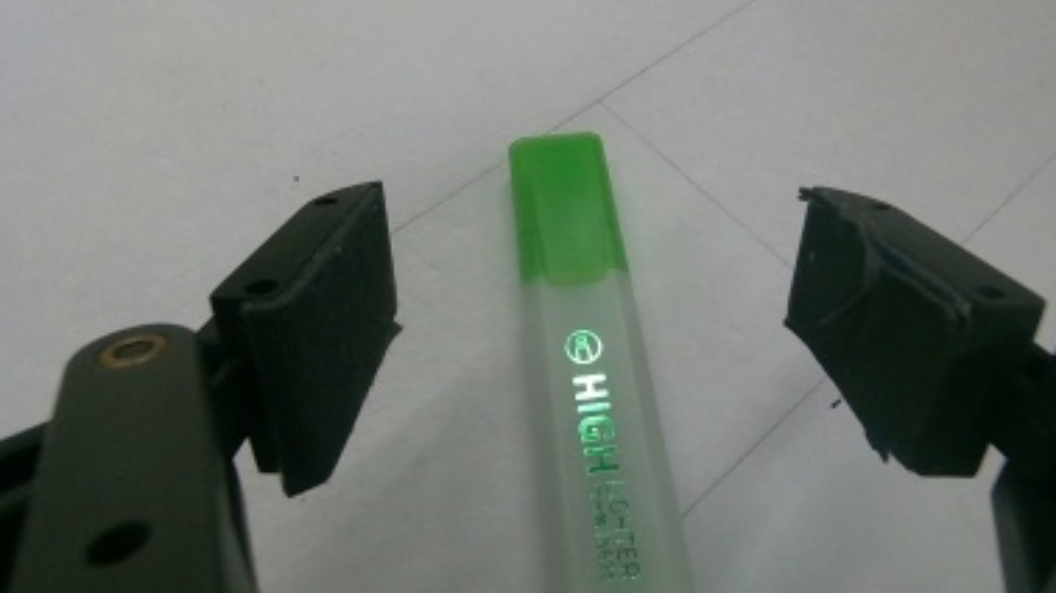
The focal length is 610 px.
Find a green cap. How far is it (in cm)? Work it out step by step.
Position in the image: (568, 219)
Opposite edges: (518, 215), (612, 204)
Apparent size = sqrt((612 - 518)**2 + (215 - 204)**2) = 95 px
True size ~ 2.2 cm
Distance = focal length * true size / apparent size = 610 * 2.2 / 95 = 14.1 cm
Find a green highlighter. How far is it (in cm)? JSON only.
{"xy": [613, 518], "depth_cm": 11.0}
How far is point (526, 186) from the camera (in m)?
0.146
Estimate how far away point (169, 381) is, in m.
0.068
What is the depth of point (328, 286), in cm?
8.3
